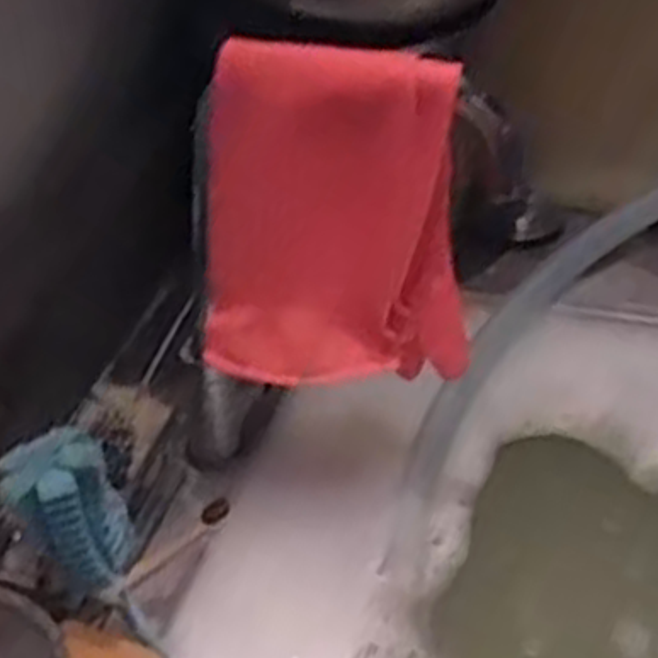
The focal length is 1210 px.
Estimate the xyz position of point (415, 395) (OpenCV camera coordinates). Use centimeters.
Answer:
(7.2, 5.4, 100.8)

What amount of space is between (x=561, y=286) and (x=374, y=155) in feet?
1.357

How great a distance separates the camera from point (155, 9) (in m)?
0.995

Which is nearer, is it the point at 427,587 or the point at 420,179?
the point at 420,179

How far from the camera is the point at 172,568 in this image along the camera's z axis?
82.4 centimetres

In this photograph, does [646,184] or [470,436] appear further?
[646,184]

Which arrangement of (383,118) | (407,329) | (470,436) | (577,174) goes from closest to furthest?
(383,118) < (407,329) < (470,436) < (577,174)

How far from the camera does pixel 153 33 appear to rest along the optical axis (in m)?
1.011

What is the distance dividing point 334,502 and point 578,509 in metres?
0.182

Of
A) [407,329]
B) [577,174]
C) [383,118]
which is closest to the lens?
[383,118]

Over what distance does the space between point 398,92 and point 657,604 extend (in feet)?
1.336

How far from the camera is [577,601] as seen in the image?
0.851 metres

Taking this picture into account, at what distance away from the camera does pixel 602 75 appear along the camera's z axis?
4.259 ft

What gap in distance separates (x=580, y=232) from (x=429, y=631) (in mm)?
478

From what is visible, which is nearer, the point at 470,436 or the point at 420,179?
the point at 420,179

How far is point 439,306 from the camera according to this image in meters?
0.803

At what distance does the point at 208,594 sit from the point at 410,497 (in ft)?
0.628

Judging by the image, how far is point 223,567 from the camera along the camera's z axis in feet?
2.764

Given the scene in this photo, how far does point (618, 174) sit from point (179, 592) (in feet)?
2.830

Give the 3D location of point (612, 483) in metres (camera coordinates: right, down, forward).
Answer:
(0.217, 0.117, 0.939)

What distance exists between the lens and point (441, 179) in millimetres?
751

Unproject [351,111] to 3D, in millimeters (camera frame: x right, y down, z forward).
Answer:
(13, -131, 717)

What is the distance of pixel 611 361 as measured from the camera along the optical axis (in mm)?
1032
